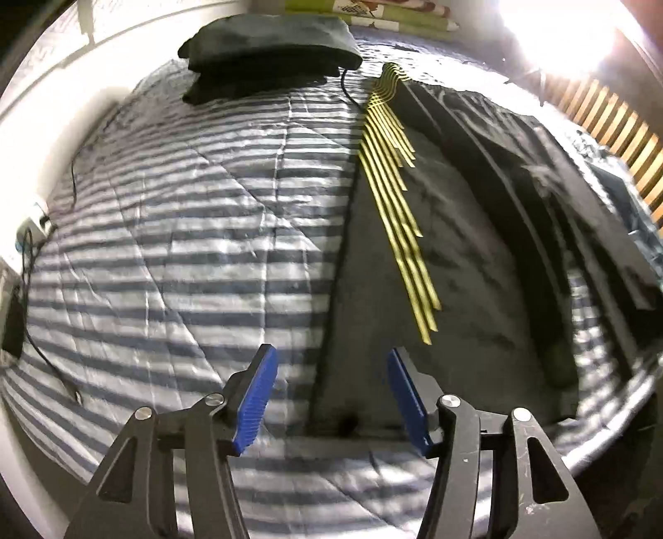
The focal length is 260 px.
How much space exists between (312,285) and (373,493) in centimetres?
14.1

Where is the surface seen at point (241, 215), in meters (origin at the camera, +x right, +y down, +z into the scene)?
(-0.073, -0.053, 0.191)

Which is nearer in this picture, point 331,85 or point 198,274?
point 198,274

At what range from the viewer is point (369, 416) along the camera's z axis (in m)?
0.128

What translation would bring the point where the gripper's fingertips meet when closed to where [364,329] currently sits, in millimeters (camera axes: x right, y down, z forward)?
(20, -6, 19)

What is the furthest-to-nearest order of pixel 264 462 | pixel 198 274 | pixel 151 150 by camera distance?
1. pixel 151 150
2. pixel 198 274
3. pixel 264 462

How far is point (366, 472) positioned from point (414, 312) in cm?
10.4

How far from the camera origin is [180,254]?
0.569ft

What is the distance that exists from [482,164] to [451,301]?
0.550 feet

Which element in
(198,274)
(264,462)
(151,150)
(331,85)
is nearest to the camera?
(264,462)

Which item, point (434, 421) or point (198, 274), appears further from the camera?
point (198, 274)

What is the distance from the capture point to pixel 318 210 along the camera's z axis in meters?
0.196

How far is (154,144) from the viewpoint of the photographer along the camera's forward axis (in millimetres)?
243

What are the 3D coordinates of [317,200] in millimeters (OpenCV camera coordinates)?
(-12, -66, 201)

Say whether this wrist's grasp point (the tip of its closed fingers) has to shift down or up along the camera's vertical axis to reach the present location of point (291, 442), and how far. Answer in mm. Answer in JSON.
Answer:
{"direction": "down", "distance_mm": 58}

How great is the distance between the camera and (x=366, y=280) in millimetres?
163

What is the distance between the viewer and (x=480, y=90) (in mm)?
403

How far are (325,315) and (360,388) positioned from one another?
0.165 feet

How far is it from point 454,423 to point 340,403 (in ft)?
0.259

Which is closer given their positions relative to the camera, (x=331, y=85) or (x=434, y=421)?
(x=434, y=421)

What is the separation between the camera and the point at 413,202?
0.636 feet

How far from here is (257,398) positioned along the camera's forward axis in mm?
85

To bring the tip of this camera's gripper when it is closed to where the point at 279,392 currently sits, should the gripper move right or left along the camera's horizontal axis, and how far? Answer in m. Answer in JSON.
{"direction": "left", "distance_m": 0.031}

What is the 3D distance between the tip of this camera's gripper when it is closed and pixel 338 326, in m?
0.022

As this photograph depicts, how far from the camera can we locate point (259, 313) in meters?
0.158

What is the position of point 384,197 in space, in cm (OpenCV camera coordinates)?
(4.1, -6.6, 19.2)

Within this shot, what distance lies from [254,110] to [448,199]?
0.868 feet
